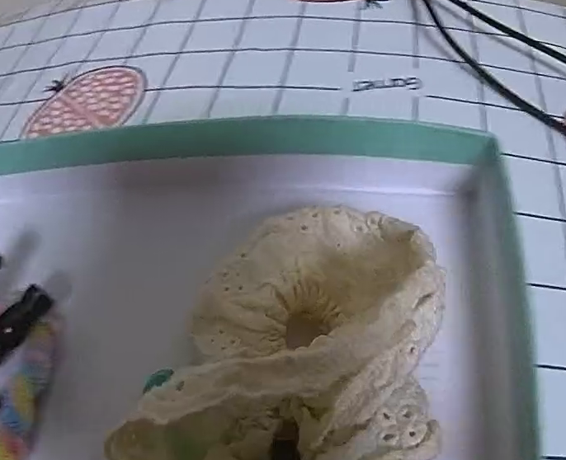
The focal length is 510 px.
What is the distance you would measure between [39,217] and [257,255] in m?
0.11

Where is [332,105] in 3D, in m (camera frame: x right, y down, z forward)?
(0.020, -0.054, 0.213)

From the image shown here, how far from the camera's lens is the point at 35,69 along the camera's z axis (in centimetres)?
26.8

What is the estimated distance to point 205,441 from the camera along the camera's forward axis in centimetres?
9.7

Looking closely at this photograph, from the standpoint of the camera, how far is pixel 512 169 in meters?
0.18

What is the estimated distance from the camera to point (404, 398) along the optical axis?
99 mm

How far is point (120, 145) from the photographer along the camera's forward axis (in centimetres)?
18.0

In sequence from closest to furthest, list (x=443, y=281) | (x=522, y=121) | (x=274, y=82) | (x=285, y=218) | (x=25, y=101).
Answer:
(x=443, y=281) < (x=285, y=218) < (x=522, y=121) < (x=274, y=82) < (x=25, y=101)

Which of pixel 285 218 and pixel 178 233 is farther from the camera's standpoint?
pixel 178 233

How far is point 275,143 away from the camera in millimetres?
174

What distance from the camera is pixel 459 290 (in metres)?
0.16

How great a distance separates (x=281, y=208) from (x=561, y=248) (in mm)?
102

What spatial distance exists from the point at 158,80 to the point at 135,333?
0.13 m

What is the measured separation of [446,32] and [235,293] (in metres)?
0.18

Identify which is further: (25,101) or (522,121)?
(25,101)

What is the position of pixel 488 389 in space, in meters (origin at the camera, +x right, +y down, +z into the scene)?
(0.060, 0.045, 0.134)

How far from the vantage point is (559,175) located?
182 mm

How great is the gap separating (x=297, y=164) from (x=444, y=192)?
53 mm

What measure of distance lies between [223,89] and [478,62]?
0.392 feet

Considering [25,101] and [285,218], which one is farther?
[25,101]

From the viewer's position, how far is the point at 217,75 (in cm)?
23.4

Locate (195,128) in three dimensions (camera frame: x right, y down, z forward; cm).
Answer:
(-3.0, -3.6, 17.3)

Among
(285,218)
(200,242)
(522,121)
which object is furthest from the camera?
(522,121)
